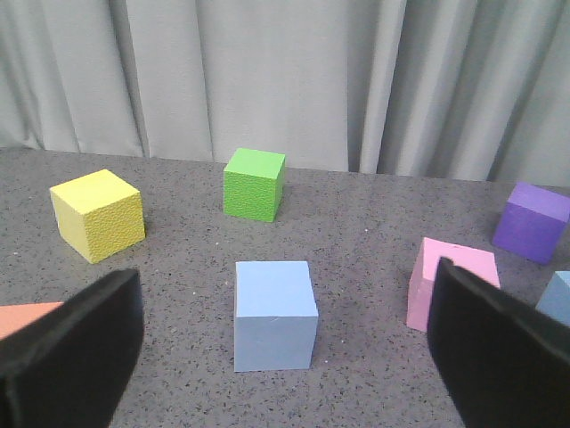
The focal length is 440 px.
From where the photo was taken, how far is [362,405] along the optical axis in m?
0.327

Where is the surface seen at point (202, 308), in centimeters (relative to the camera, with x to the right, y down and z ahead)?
(-7.4, 10.3, 39.2)

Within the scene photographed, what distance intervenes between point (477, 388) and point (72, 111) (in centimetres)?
60.5

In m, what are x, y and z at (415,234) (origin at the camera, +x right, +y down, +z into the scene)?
(0.153, 0.047, 0.515)

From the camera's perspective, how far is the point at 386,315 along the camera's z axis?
40.3 centimetres

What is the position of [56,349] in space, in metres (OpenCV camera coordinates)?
(-0.035, 0.024, 0.067)

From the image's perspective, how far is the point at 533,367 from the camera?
0.070 metres

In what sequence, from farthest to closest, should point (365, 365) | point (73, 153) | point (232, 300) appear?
point (73, 153) → point (232, 300) → point (365, 365)

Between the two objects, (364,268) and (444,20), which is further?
(444,20)

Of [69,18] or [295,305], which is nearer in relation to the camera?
[295,305]

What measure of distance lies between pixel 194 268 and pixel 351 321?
0.161 meters

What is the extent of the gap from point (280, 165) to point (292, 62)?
0.466 ft

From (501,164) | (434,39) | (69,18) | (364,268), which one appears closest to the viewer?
(364,268)

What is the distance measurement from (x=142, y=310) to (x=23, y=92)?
603 mm

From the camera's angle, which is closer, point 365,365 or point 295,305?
point 295,305

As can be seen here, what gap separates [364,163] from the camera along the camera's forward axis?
2.091 ft

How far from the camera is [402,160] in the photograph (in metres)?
0.646

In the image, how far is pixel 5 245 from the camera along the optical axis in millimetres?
442

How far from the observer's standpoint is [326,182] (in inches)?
23.69

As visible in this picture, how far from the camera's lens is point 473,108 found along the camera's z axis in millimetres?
611

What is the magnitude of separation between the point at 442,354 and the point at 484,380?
0.015 meters

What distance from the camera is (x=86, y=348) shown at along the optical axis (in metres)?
0.076

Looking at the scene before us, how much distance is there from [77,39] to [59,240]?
0.242 metres
